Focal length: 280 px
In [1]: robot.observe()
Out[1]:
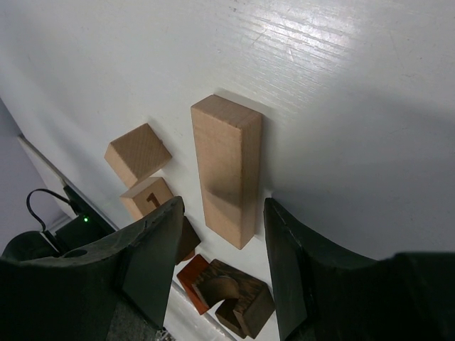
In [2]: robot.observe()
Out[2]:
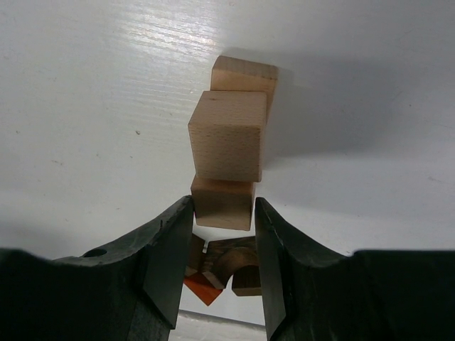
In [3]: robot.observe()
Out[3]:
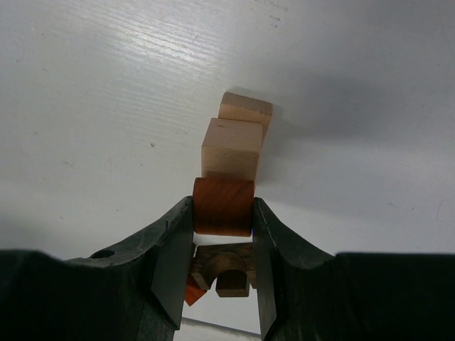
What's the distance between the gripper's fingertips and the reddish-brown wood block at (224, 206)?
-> 1.1 centimetres
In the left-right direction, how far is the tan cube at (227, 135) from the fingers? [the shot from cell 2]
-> right 0.3 centimetres
